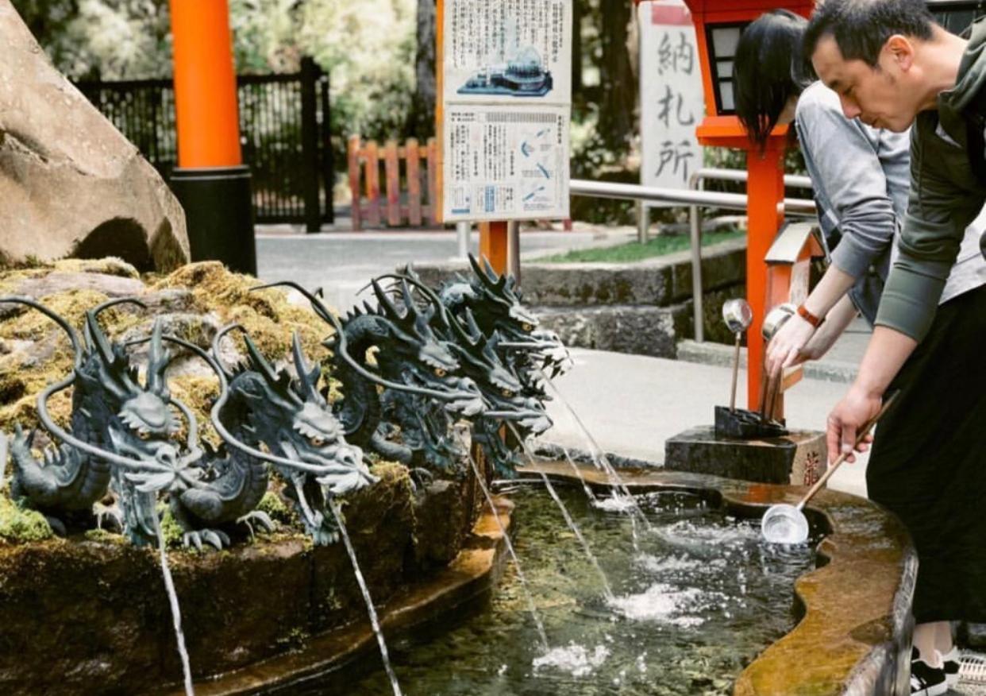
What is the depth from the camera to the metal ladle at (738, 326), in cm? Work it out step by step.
Edges: (726, 300), (735, 409)
Actual size parallel to the image plane ≈ 37.1 cm
Size in pixels = √((735 − 726)² + (409 − 300)²) = 109 px
Focal length ≈ 1380 px
Distance = focal length × actual size ÷ size in pixels = 1380 × 37.1 ÷ 109 = 469.7 cm
